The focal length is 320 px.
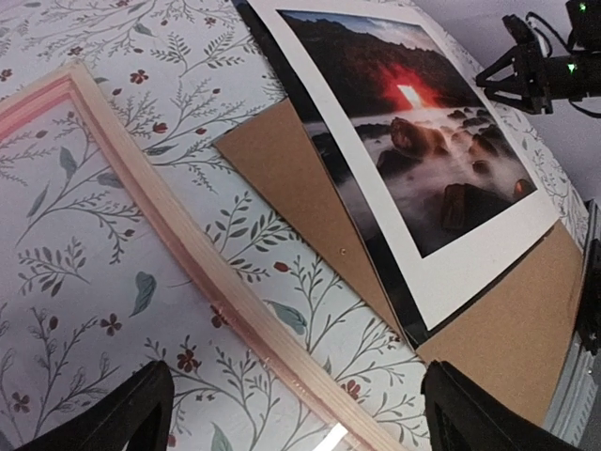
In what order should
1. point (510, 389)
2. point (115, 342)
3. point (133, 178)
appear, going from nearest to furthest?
point (115, 342), point (133, 178), point (510, 389)

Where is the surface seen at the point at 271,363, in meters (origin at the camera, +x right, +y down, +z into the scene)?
(-0.015, 0.085, 0.178)

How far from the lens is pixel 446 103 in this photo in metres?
0.336

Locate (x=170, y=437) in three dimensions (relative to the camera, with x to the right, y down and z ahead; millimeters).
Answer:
(-72, 123, 144)

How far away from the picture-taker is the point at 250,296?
0.172 m

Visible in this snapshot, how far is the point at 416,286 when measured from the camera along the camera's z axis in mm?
224

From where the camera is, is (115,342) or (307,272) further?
(307,272)

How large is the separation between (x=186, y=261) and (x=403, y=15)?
0.477 meters

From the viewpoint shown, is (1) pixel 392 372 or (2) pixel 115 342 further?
(1) pixel 392 372

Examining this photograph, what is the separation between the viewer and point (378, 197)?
0.244 metres

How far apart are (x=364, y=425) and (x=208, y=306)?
11.8cm

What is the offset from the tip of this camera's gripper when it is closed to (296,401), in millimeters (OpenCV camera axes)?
(-1, 58, 80)

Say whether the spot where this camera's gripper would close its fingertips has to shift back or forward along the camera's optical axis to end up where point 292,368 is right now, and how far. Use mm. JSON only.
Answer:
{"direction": "forward", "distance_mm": 70}

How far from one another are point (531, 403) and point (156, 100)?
0.435 meters

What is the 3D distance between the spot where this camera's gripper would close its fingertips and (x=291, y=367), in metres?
0.075

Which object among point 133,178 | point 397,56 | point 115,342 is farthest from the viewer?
point 397,56

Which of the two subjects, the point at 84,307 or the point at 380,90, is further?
the point at 380,90

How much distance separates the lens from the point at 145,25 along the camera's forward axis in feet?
0.822

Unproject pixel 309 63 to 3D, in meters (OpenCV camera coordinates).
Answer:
(0.011, -0.152, 0.284)

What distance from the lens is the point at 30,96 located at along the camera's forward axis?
171 millimetres

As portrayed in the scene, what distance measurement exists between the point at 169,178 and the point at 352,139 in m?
0.149

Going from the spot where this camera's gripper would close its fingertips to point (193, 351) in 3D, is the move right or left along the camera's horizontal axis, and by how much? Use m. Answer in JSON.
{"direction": "left", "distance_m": 0.060}

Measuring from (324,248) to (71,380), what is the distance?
0.182m

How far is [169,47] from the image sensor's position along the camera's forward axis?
0.812 feet

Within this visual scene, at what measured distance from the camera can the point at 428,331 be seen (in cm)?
21.4

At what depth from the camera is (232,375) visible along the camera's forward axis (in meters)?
0.169

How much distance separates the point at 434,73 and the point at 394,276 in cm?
28.7
